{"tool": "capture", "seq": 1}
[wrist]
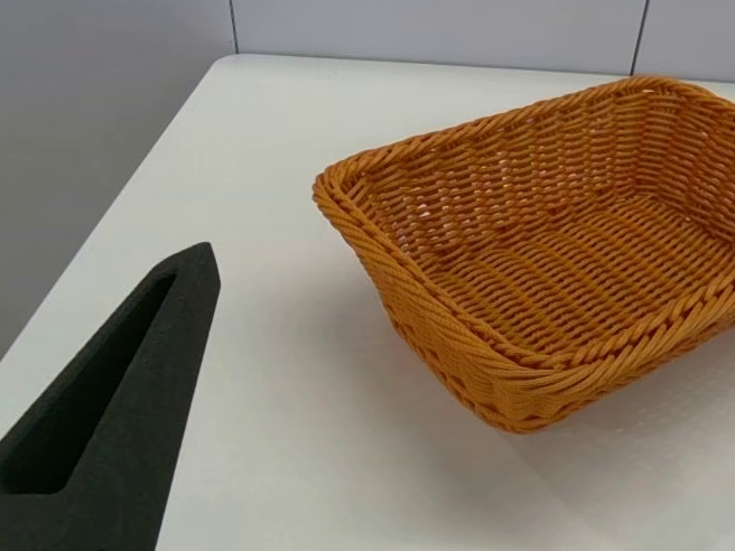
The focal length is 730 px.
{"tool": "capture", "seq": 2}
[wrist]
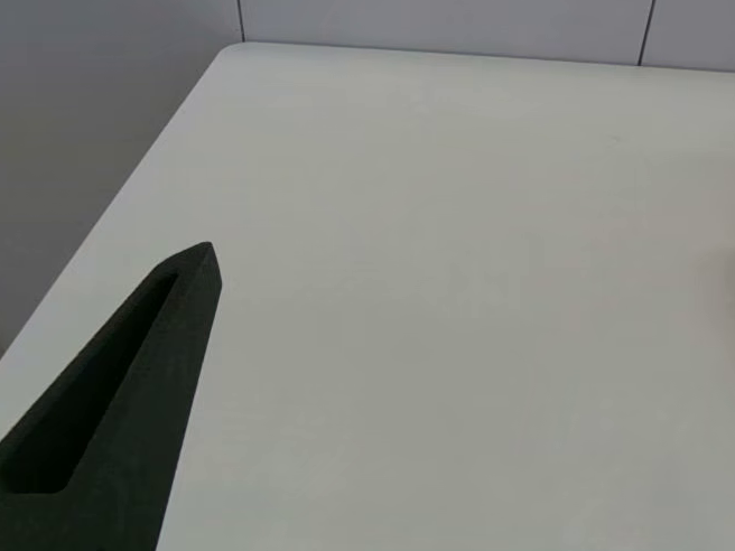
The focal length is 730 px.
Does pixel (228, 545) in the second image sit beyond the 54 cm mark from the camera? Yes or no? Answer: No.
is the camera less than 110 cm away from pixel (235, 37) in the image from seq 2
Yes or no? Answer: Yes.
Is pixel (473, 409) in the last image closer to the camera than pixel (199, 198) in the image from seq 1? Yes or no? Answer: Yes.
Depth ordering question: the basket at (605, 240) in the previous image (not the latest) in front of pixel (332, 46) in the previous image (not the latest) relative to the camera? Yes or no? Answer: Yes.
